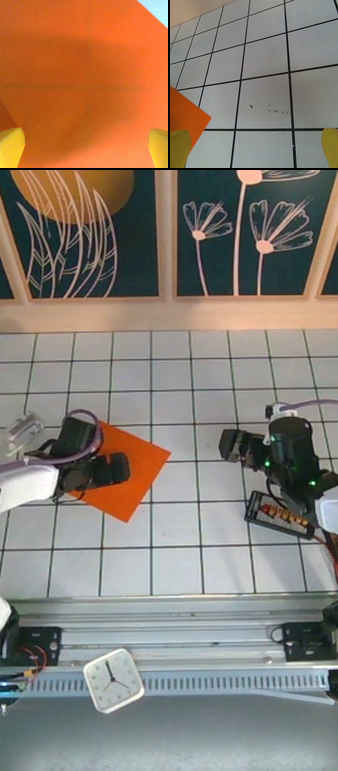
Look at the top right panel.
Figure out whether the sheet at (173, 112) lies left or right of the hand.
left
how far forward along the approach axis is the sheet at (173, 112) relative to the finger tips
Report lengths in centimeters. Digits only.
19.9
